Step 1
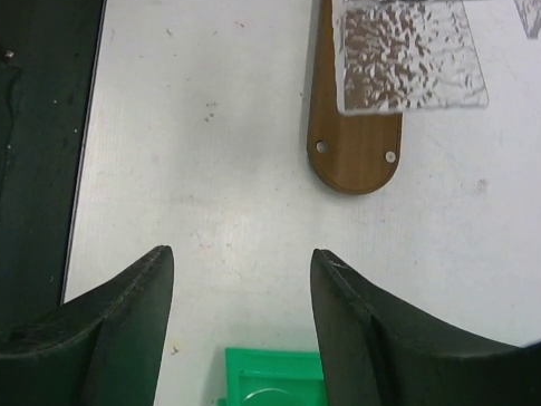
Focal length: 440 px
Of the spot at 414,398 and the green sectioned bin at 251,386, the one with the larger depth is the green sectioned bin at 251,386.
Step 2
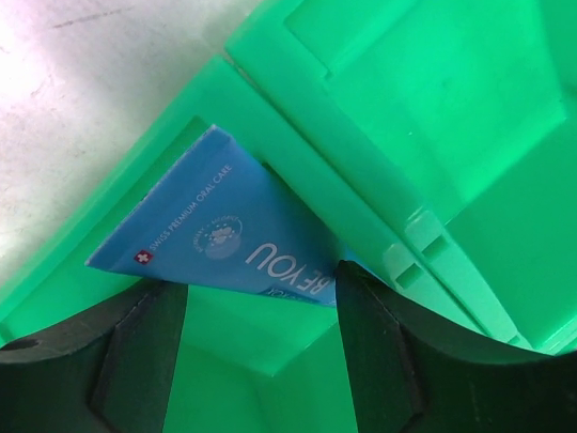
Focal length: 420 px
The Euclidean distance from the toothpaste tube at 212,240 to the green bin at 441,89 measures 127 millimeters.
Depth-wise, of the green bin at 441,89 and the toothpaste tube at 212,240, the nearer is the toothpaste tube.
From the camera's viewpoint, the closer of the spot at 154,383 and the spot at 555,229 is the spot at 154,383.
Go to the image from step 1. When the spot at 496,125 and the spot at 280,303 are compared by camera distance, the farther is the spot at 496,125.
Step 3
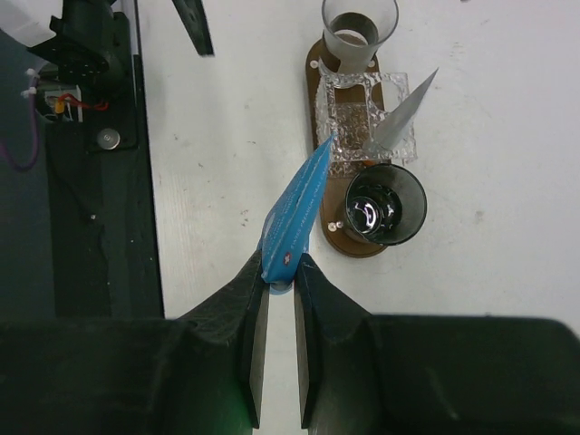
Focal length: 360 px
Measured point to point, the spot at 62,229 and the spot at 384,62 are 503 millimeters apart.
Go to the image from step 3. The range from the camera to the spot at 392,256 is 481 millimeters.
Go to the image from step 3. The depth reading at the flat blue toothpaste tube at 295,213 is 100 millimeters.
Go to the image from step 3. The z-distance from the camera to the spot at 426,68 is 518 millimeters.
